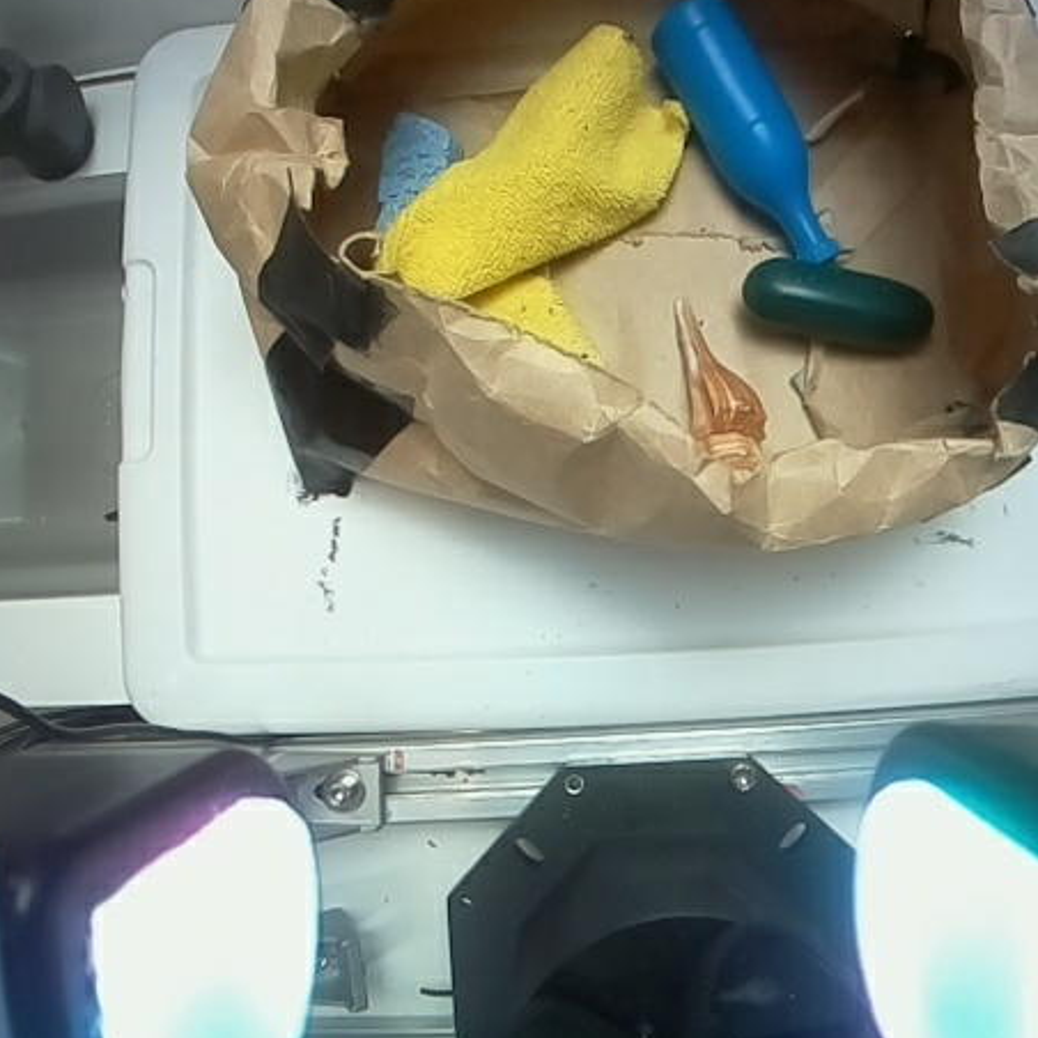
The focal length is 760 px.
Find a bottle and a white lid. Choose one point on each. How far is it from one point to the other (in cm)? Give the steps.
Bottle: pixel (747, 111), depth ≈ 26.5 cm
White lid: pixel (646, 634), depth ≈ 28.4 cm
Offset in the image plane ≈ 19.2 cm
Depth offset = 28.4 - 26.5 = 1.9 cm
Total distance = √(offset in the image plane² + depth offset²) = √(19.2² + 1.9²) = 19.3 cm
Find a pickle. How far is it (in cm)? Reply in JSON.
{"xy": [839, 306], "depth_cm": 26.8}
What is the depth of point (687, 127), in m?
0.289
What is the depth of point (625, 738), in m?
0.283
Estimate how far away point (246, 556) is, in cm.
28.8
